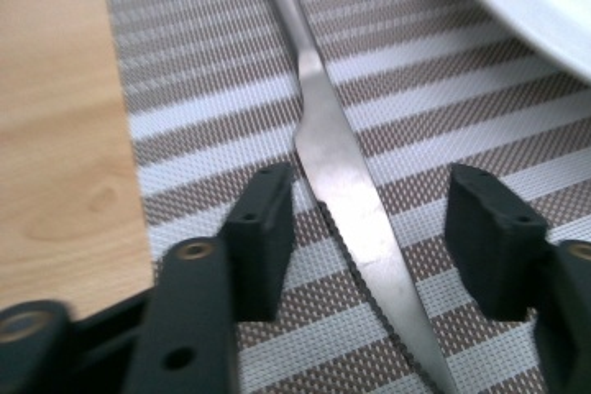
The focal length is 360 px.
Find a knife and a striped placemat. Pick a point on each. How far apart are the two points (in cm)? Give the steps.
Knife: at (329, 153), depth ≈ 12.4 cm
Striped placemat: at (455, 97), depth ≈ 13.7 cm
Offset in the image plane ≈ 5.3 cm
Depth offset = 13.7 - 12.4 = 1.3 cm
Total distance = sqrt(offset in the image plane^2 + depth offset^2) = sqrt(5.3^2 + 1.3^2) = 5.5 cm
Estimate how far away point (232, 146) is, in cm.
12.6
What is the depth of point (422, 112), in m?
0.13
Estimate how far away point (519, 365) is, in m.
0.10
